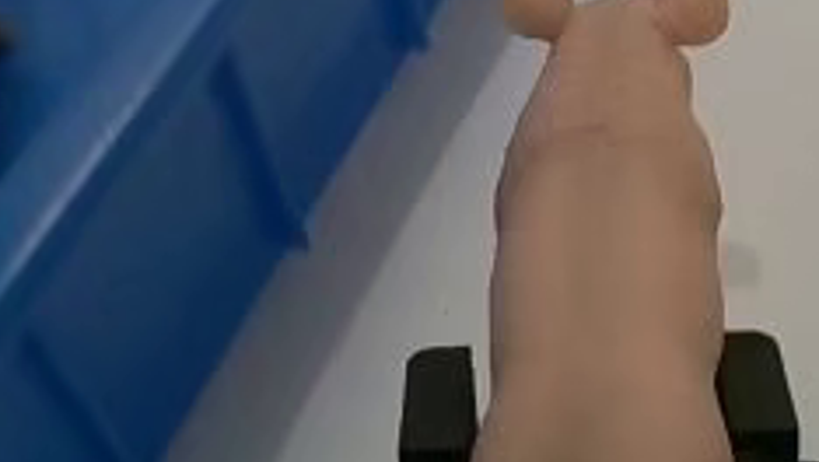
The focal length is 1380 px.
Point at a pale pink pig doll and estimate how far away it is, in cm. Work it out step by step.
Location: (603, 243)
Edge pixels: (487, 303), (722, 312)
Size in pixels = sqrt((722 - 487)**2 + (312 - 303)**2) = 235 px
Physical size ~ 2.7 cm
Distance = focal length * physical size / size in pixels = 1380 * 2.7 / 235 = 15.9 cm
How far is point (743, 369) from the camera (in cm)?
15.8
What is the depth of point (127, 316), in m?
0.187
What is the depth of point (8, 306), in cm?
15.1
